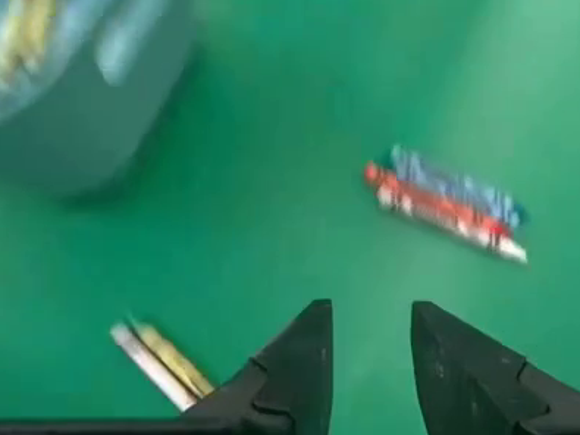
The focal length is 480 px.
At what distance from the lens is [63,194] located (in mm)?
270

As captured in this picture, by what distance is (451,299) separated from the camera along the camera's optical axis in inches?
10.25

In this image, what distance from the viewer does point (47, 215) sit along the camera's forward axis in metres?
0.277

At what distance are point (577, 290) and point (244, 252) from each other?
0.637ft

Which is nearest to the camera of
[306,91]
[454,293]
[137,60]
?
[137,60]

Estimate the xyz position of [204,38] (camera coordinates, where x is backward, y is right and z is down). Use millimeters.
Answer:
(-313, -53, -113)

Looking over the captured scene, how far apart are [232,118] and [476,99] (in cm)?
15.5

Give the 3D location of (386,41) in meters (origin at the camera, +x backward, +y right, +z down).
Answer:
(-0.312, 0.064, -0.115)

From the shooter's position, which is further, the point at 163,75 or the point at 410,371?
the point at 163,75

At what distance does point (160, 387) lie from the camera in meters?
0.243

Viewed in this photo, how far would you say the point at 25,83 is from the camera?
0.168 m

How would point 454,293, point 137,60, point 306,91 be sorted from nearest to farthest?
1. point 137,60
2. point 454,293
3. point 306,91

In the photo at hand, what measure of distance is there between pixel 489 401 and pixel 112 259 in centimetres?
24.2

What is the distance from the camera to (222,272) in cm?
26.6

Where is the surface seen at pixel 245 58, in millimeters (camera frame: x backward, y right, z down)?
(-308, -27, -100)

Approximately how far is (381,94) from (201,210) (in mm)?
132

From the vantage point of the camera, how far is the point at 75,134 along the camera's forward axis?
0.211 meters

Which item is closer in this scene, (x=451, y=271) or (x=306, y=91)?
(x=451, y=271)

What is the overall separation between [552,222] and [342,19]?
0.187m

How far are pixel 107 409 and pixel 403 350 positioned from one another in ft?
0.513

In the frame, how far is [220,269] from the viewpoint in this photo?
0.267 meters

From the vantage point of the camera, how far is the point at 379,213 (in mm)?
276
